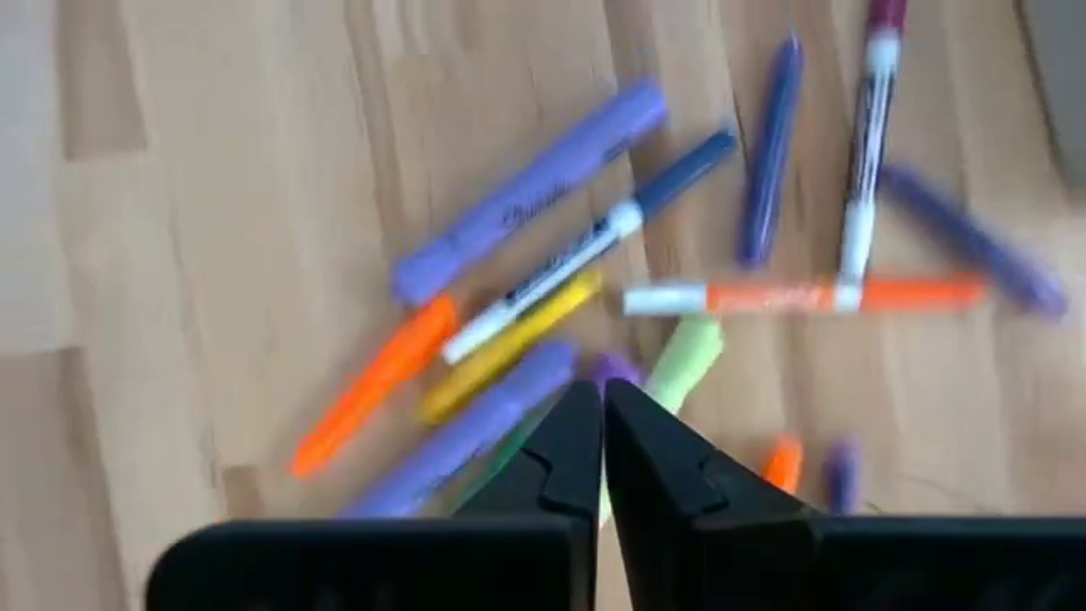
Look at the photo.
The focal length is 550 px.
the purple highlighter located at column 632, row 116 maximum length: 11.9 cm
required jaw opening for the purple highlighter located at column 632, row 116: 1.5 cm
